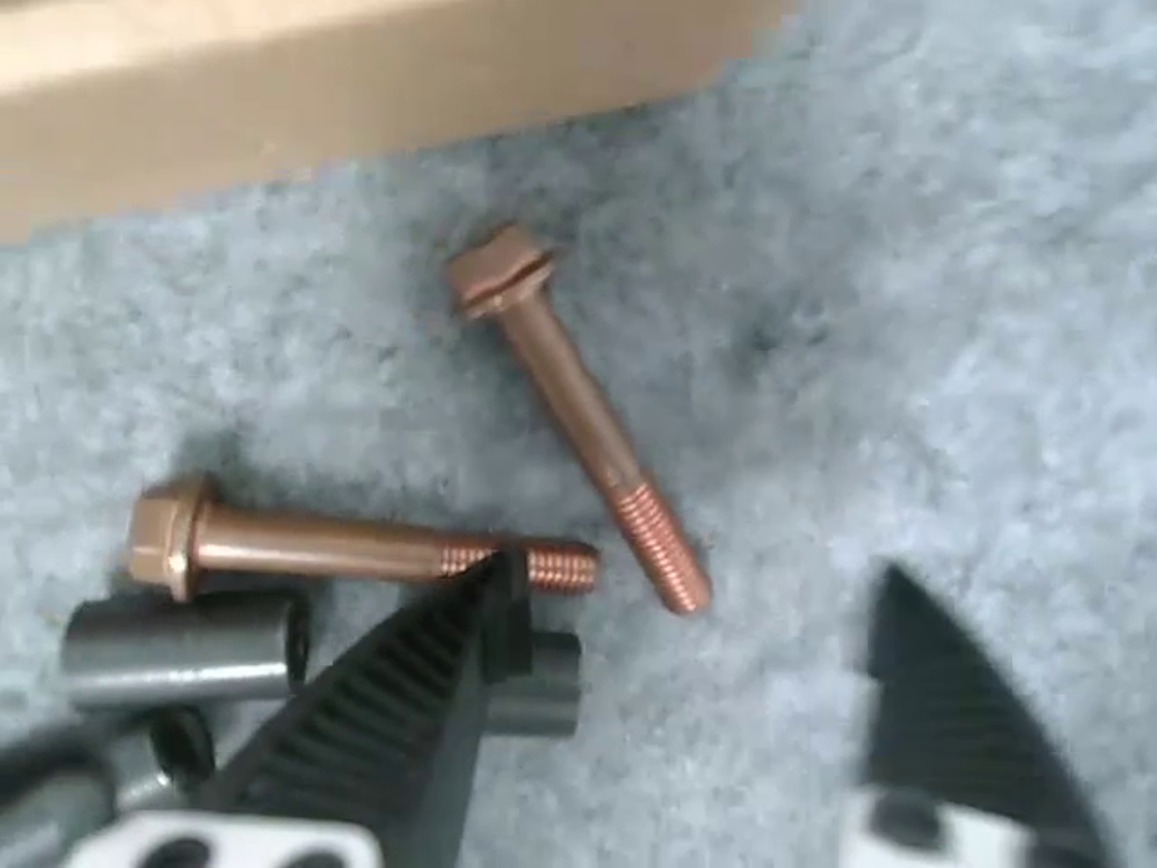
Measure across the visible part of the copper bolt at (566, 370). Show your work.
Actual size ≈ 7.1 cm
Edge pixels: (481, 247), (704, 570)
Size in the image = √((704 - 481)² + (570 - 247)²) = 393 px
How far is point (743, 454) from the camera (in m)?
0.149
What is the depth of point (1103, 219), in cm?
15.0
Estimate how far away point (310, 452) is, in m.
0.140
